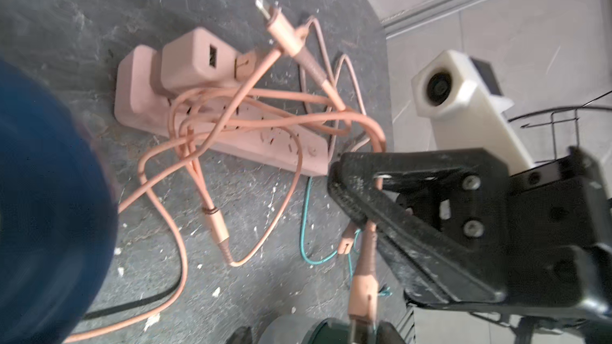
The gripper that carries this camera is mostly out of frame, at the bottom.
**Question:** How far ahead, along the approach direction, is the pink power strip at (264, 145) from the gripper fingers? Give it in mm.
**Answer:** 177

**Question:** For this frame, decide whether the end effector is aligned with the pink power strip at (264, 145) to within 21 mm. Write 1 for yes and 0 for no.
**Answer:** 0

